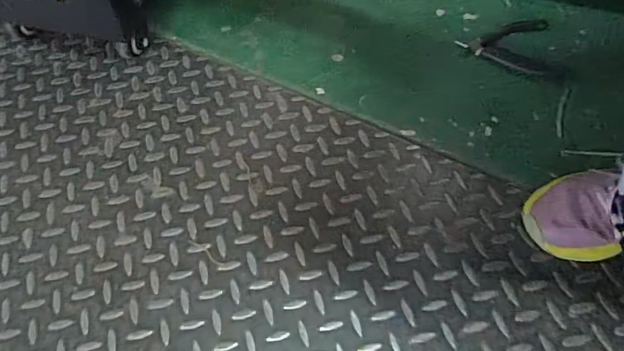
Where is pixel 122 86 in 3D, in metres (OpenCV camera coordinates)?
(-0.317, -0.147, 0.668)

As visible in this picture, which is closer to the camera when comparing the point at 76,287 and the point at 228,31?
the point at 76,287

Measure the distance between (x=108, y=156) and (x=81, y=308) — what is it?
0.216 meters

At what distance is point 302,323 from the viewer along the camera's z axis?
50.7 cm

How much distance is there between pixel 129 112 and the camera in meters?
0.643

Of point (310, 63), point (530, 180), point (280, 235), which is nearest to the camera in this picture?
point (280, 235)

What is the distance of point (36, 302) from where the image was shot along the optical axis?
0.500 m

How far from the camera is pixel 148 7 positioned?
0.722 meters

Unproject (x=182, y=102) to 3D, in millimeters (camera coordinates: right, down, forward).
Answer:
(-210, -117, 656)

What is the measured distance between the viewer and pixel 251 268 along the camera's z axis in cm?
53.4

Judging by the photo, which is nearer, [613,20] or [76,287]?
[76,287]

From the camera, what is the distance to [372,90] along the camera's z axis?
68.3 centimetres

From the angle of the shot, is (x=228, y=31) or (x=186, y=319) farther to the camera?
(x=228, y=31)

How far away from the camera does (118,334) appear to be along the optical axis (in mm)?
488

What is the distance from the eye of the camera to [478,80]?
697mm

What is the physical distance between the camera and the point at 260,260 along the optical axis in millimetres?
539

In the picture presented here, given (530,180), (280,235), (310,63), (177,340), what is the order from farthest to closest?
1. (310,63)
2. (530,180)
3. (280,235)
4. (177,340)

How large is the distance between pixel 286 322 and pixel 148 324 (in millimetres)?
163

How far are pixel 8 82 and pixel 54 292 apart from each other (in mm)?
390

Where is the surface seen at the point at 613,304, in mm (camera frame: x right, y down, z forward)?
(341, 145, 536)

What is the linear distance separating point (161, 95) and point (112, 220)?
222 millimetres

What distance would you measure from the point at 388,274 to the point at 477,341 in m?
0.115

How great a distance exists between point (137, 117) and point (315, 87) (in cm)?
28.8
